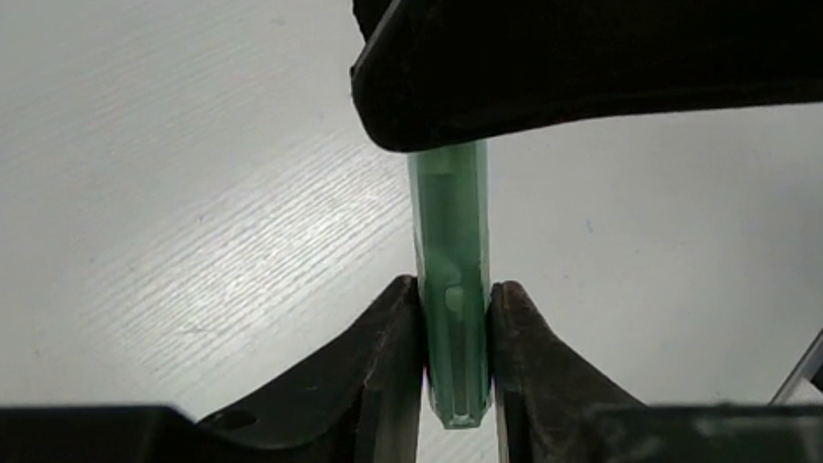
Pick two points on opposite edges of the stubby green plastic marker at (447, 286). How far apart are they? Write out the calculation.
Real size ≈ 1.3 cm
Opposite edges: (419, 289), (489, 283)
Size in the image = sqrt((489 - 419)^2 + (289 - 283)^2) = 70 px
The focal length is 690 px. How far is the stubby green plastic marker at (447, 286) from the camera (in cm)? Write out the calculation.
Distance = focal length * real size / size in the image = 690 * 1.3 / 70 = 12.8 cm
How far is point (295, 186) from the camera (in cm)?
35.2
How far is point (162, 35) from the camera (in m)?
0.367
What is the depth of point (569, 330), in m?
0.363
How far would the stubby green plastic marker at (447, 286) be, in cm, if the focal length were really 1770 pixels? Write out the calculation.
Distance = focal length * real size / size in the image = 1770 * 1.3 / 70 = 32.9 cm
